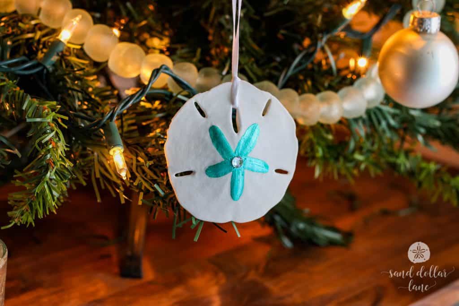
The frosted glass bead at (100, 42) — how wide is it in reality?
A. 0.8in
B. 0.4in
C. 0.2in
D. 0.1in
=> A
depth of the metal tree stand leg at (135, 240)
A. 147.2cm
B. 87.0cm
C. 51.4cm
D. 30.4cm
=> C
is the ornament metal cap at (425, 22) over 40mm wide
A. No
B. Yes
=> A
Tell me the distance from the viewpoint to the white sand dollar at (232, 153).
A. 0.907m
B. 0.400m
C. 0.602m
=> B
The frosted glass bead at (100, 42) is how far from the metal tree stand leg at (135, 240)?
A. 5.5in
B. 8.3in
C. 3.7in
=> A
